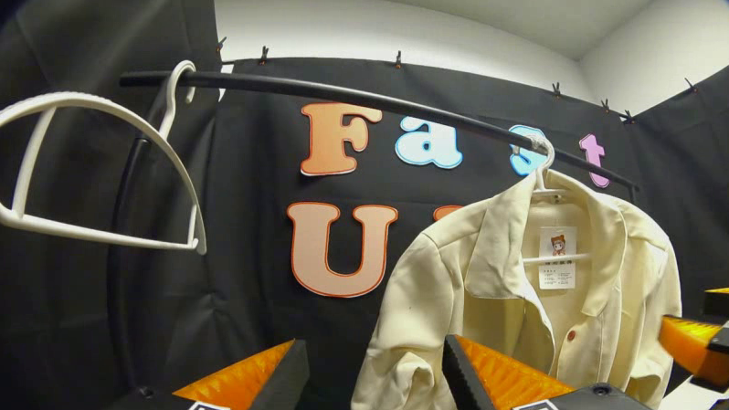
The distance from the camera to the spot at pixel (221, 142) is 92.0 centimetres.
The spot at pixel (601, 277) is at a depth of 27.1 centimetres.
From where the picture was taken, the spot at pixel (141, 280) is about 55.9 centimetres away.
